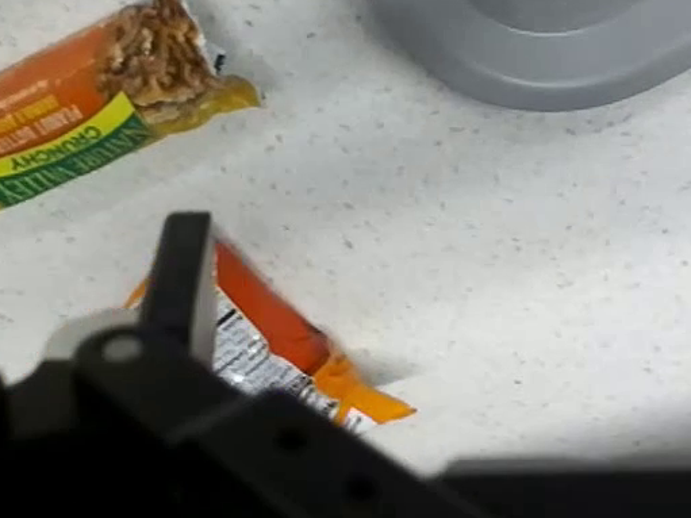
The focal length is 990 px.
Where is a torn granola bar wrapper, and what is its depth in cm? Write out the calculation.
Location: (126, 83)
Edge pixels: (36, 53), (85, 173)
Size in the image = sqrt((85 - 36)^2 + (173 - 53)^2) = 130 px
Real size ≈ 4.2 cm
Depth = focal length * real size / size in the image = 990 * 4.2 / 130 = 32.0 cm
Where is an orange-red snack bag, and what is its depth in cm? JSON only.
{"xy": [276, 353], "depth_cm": 37.4}
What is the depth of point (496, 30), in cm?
31.6
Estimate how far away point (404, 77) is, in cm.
33.2
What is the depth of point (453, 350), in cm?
41.2
